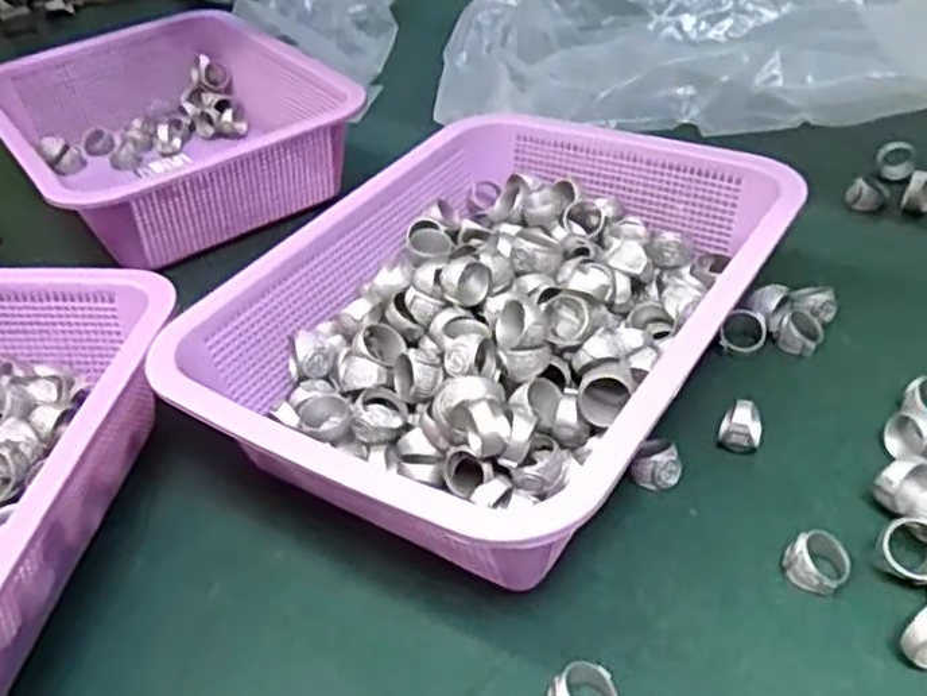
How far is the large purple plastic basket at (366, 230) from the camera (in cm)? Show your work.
Endpoints: (738, 150), (456, 565)
Real size: about 26.5 cm
Size in pixels = sqrt((738 - 456)^2 + (565 - 150)^2) = 502 px
Focal length: about 880 px
Distance = focal length * real size / size in pixels = 880 * 26.5 / 502 = 46.5 cm
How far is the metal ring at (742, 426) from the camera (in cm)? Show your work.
Endpoints: (740, 398), (741, 454)
Real size: about 2.7 cm
Size in pixels = sqrt((741 - 740)^2 + (454 - 398)^2) = 56 px
Distance = focal length * real size / size in pixels = 880 * 2.7 / 56 = 42.4 cm
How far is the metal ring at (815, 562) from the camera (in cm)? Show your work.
Endpoints: (780, 562), (851, 562)
Real size: about 3.0 cm
Size in pixels = 851 - 780 = 71 px
Distance = focal length * real size / size in pixels = 880 * 3.0 / 71 = 37.2 cm
